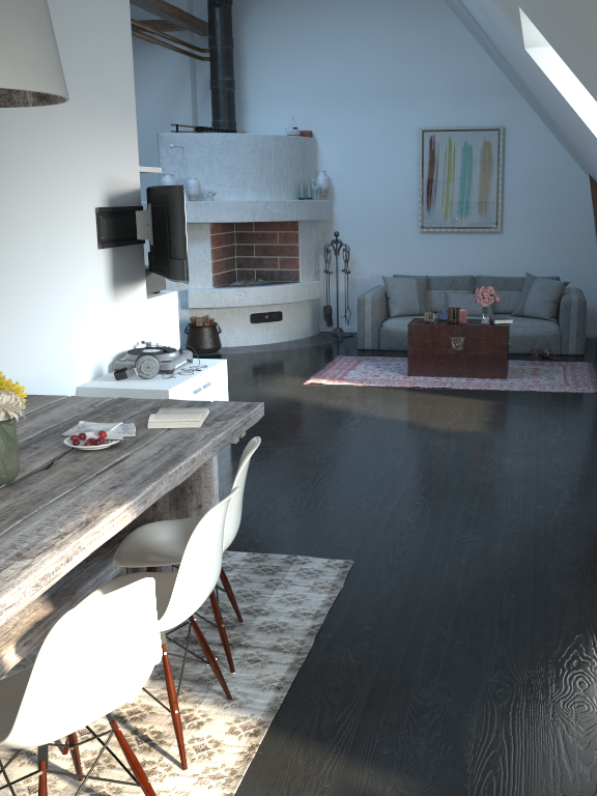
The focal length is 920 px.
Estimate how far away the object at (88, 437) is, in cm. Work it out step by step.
Opposite edges: (70, 440), (107, 437)
Real span ≈ 13.4 cm
Span in the image = √((107 - 70)² + (440 - 437)²) = 37 px
Distance = focal length · real span / span in the image = 920 · 13.4 / 37 = 333.2 cm
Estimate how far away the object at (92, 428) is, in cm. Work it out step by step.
Opposite edges: (68, 429), (122, 424)
Real span ≈ 20.8 cm
Span in the image = √((122 - 68)² + (429 - 424)²) = 54 px
Distance = focal length · real span / span in the image = 920 · 20.8 / 54 = 354.4 cm
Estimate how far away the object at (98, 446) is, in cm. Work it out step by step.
Opposite edges: (63, 439), (118, 443)
Real span ≈ 19.9 cm
Span in the image = √((118 - 63)² + (443 - 439)²) = 55 px
Distance = focal length · real span / span in the image = 920 · 19.9 / 55 = 332.9 cm
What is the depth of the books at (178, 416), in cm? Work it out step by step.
Opposite edges: (148, 417), (207, 416)
Real span ≈ 23.4 cm
Span in the image = √((207 - 148)² + (417 - 416)²) = 59 px
Distance = focal length · real span / span in the image = 920 · 23.4 / 59 = 364.9 cm
